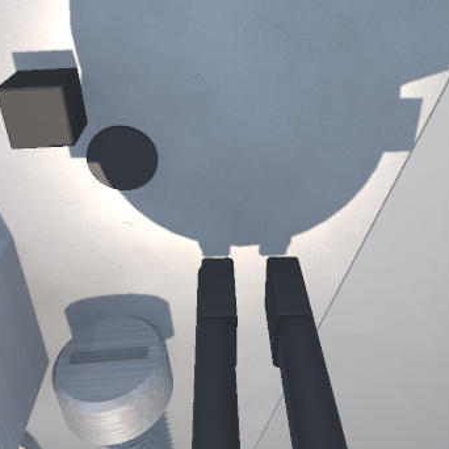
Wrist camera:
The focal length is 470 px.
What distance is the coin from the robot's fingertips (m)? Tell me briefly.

About 0.054 m from the coin.

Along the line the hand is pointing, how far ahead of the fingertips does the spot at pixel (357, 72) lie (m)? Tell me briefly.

Roughly 0.019 m.

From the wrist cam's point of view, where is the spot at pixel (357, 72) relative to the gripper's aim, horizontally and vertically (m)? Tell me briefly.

Approximately 0.030 m right and 0.060 m up.

